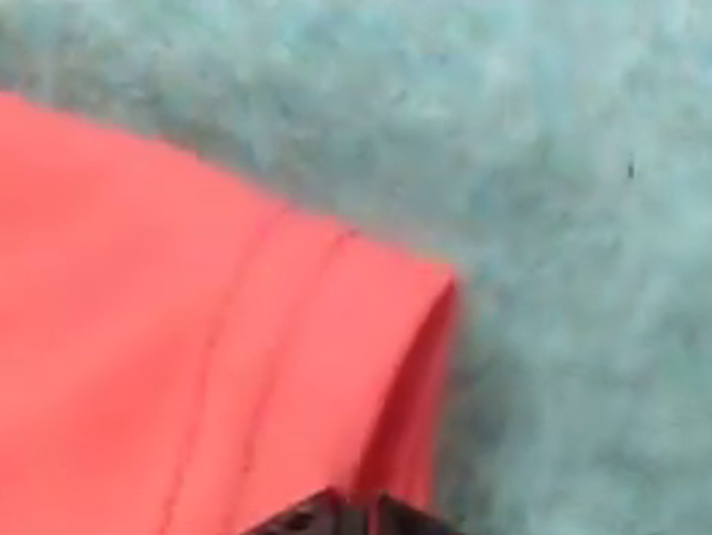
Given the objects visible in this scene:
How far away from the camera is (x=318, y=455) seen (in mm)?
134

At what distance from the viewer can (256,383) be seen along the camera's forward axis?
13.5 cm

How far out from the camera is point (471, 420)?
0.15 m

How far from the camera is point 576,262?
14.3 centimetres

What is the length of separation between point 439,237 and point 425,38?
0.074ft

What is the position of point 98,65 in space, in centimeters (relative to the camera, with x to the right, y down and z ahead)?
(-2.9, -2.3, 14.3)

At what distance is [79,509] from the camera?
0.456 feet

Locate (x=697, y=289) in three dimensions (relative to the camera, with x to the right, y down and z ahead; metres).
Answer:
(0.040, 0.002, 0.143)

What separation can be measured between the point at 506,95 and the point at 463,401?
3.7cm

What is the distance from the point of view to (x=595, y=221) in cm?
14.2

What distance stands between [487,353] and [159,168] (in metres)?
0.04

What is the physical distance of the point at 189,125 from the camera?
0.14 m

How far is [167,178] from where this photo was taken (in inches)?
5.38

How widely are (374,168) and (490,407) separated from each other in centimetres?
3.2

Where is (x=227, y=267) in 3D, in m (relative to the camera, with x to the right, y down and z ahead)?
(-0.014, 0.000, 0.135)

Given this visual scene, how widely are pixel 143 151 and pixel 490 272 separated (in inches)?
1.64

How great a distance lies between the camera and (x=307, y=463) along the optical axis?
0.13 metres
